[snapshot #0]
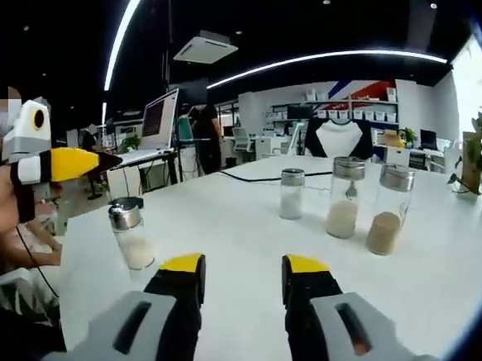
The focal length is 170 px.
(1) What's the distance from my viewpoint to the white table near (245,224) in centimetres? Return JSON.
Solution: {"estimate_cm": 31.5}
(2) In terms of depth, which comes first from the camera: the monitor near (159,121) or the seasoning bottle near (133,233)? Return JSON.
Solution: {"estimate": "seasoning bottle"}
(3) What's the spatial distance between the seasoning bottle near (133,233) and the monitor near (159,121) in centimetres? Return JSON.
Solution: {"estimate_cm": 62.3}
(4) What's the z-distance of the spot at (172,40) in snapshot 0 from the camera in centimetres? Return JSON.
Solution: {"estimate_cm": 39.8}
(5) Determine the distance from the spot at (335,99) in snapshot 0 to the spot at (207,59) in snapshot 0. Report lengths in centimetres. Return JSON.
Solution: {"estimate_cm": 366.9}
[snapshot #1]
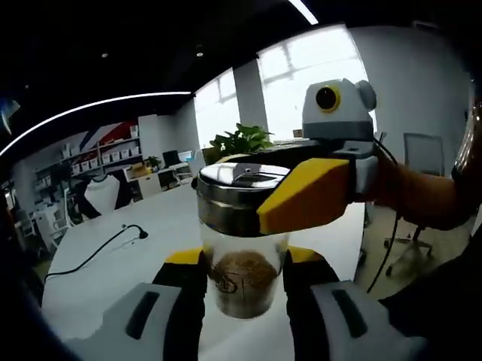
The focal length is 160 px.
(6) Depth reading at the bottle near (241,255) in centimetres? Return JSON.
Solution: {"estimate_cm": 7.1}
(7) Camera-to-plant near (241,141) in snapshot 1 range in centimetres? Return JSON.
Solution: {"estimate_cm": 87.6}
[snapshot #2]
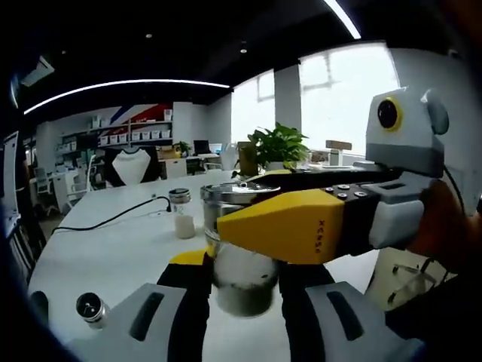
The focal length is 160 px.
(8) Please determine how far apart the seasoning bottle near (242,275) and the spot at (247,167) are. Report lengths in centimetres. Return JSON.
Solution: {"estimate_cm": 104.2}
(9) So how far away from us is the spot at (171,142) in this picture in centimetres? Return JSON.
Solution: {"estimate_cm": 457.6}
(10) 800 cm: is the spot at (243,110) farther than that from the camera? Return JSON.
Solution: {"estimate": false}
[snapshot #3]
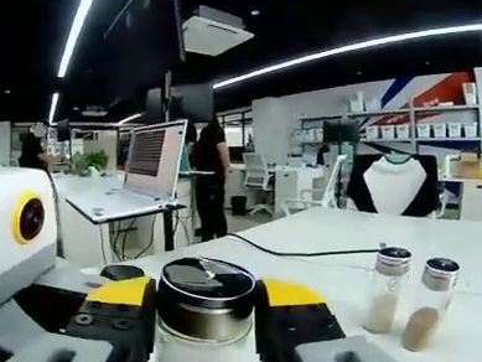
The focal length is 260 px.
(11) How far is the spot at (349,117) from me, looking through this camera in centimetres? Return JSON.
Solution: {"estimate_cm": 501.5}
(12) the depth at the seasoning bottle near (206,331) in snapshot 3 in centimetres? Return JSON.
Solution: {"estimate_cm": 9.6}
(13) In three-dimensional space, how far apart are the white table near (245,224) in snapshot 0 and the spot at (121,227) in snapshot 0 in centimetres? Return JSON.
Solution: {"estimate_cm": 21.3}
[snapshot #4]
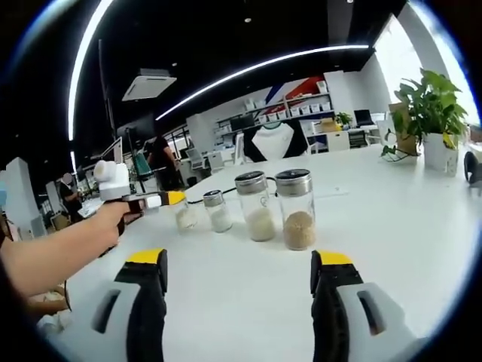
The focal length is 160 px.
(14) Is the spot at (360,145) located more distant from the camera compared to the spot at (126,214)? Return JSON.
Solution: {"estimate": true}
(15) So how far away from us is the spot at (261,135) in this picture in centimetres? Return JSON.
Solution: {"estimate_cm": 115.2}
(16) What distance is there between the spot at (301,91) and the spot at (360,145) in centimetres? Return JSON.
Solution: {"estimate_cm": 266.8}
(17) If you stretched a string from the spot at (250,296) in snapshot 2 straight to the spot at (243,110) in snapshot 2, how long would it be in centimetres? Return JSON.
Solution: {"estimate_cm": 413.2}
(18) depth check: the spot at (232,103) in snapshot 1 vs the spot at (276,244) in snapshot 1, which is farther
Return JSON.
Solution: {"estimate": "spot at (232,103) in snapshot 1"}
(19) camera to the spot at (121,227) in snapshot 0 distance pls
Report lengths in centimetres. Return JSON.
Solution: {"estimate_cm": 17.0}
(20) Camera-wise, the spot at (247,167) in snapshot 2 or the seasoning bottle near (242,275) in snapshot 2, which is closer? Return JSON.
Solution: {"estimate": "seasoning bottle near (242,275) in snapshot 2"}
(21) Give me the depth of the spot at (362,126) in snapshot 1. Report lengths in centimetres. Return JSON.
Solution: {"estimate_cm": 10.6}
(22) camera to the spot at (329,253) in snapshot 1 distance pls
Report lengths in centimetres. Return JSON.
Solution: {"estimate_cm": 28.8}
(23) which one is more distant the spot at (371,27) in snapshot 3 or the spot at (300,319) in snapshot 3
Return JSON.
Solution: {"estimate": "spot at (371,27) in snapshot 3"}
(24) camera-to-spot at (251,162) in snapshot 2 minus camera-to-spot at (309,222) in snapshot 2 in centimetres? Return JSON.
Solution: {"estimate_cm": 104.7}
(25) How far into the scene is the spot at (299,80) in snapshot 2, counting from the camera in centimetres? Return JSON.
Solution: {"estimate_cm": 230.7}
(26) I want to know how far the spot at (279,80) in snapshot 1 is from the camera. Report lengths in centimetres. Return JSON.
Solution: {"estimate_cm": 220.6}
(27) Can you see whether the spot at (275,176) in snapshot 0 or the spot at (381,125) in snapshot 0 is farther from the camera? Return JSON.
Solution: {"estimate": "spot at (381,125) in snapshot 0"}
